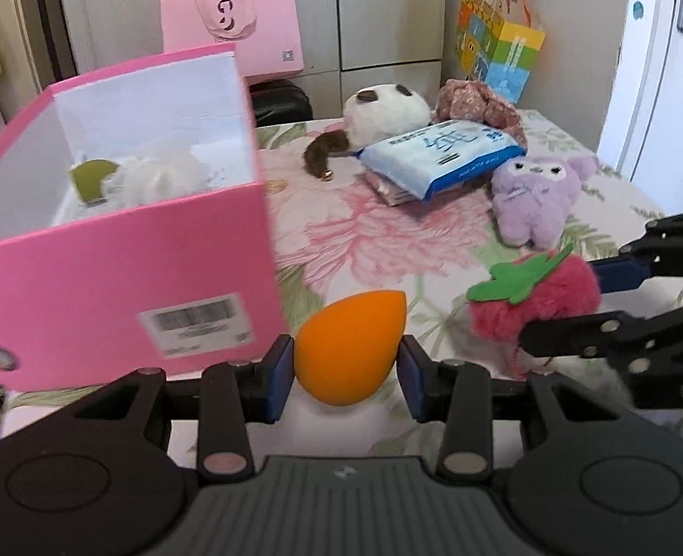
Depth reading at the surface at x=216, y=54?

33.5 centimetres.

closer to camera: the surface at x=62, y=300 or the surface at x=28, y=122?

The surface at x=62, y=300.

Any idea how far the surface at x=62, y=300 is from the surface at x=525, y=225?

28.5 centimetres.

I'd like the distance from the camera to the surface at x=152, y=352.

19.2 centimetres.

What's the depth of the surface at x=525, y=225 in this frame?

26.9 centimetres.

